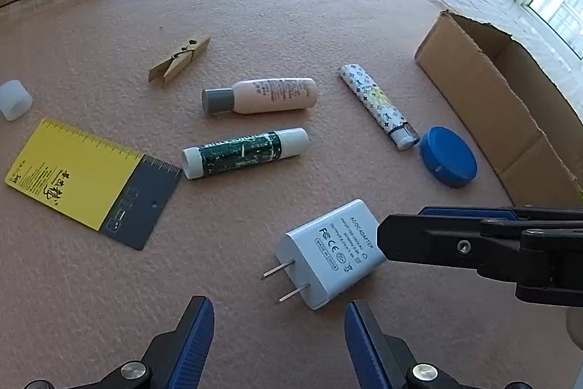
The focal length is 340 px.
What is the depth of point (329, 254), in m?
0.147
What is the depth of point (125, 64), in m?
0.199
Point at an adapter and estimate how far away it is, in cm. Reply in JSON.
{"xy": [327, 254], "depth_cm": 14.7}
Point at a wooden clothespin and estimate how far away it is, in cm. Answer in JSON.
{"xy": [193, 47], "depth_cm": 20.7}
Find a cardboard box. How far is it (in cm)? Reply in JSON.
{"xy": [514, 112], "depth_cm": 21.7}
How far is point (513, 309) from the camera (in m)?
0.192
